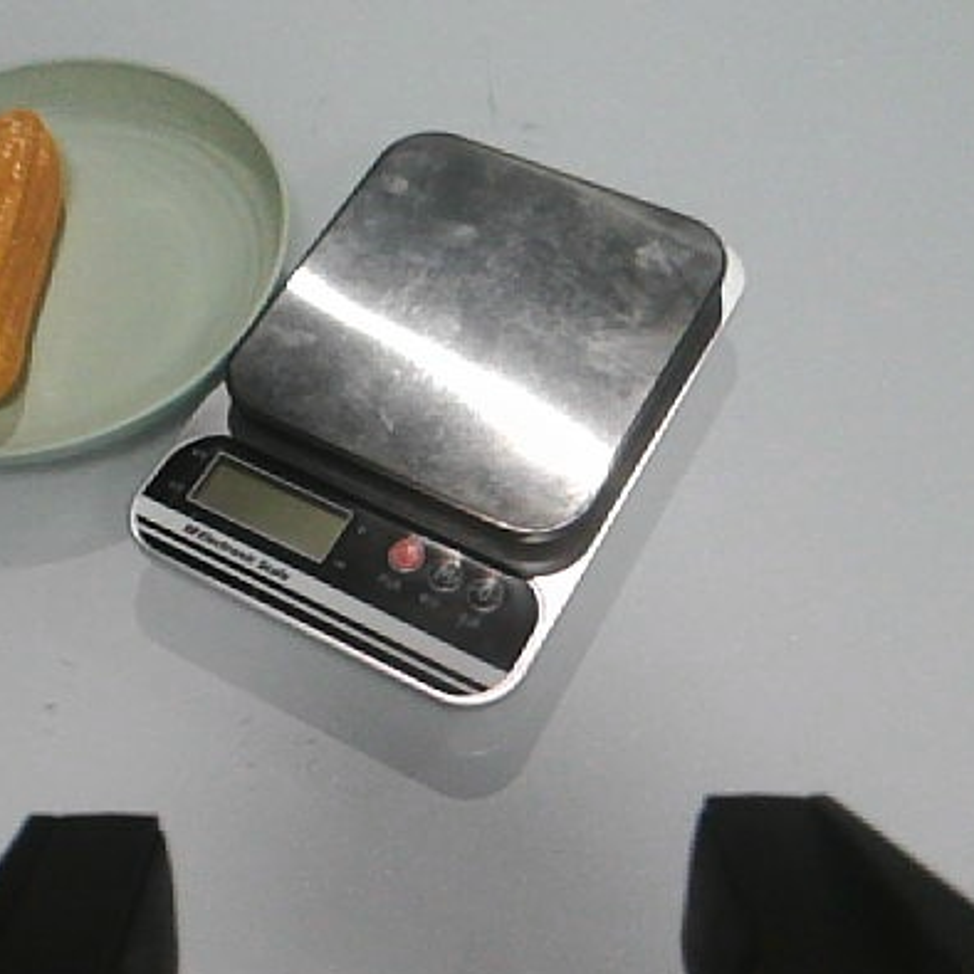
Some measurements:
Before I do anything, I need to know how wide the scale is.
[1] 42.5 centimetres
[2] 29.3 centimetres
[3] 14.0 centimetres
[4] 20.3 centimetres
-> 3
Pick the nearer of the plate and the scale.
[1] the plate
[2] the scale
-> 2
